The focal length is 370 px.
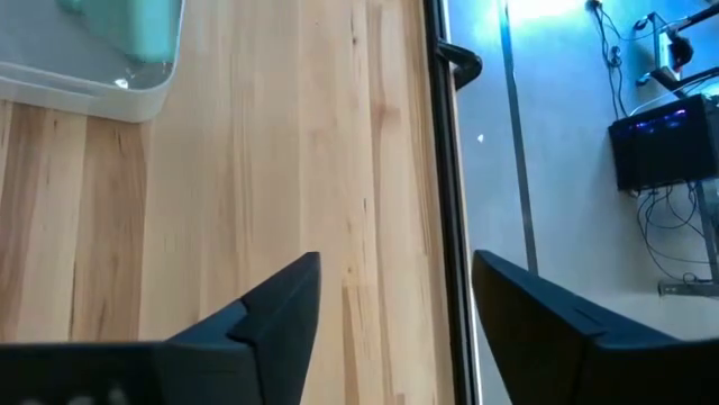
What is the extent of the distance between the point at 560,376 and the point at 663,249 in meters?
3.153

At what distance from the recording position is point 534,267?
1856mm

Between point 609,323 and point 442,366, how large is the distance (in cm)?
40.3

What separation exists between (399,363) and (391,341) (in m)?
0.026

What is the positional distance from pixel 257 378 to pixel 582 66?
2930mm

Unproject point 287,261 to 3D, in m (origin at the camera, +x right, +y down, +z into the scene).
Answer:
(-0.077, 0.057, 0.355)

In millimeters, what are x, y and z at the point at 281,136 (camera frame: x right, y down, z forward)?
(-87, -67, 373)

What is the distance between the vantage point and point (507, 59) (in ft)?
6.631

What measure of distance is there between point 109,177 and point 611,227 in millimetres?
2658

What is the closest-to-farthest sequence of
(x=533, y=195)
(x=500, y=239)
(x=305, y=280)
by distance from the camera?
(x=305, y=280) < (x=500, y=239) < (x=533, y=195)

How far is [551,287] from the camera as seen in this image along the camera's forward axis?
0.079 meters

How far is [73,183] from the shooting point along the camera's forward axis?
28.1 cm

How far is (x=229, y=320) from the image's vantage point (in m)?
0.066

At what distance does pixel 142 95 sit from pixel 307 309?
0.234m

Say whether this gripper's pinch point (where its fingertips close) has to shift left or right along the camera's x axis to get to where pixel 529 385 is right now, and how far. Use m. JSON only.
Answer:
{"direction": "right", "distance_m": 0.024}

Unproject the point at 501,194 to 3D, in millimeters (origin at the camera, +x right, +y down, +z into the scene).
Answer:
(674, -42, 1821)

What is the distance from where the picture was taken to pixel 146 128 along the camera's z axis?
12.31 inches

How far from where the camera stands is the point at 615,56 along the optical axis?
2690 millimetres

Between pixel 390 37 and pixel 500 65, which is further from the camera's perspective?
pixel 500 65

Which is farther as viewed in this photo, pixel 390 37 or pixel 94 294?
pixel 390 37

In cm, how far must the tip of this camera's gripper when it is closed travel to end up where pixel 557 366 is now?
5.1

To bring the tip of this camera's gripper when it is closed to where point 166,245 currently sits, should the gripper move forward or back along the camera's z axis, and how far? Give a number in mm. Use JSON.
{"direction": "forward", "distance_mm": 197}

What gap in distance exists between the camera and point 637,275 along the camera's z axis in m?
2.343

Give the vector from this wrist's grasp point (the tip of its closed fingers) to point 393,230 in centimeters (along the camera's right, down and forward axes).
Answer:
(2.1, 1.3, 31.3)

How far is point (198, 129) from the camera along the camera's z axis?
0.334 meters

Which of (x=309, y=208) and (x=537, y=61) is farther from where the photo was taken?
(x=537, y=61)

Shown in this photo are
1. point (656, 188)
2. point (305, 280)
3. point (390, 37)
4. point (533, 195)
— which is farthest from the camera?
point (656, 188)
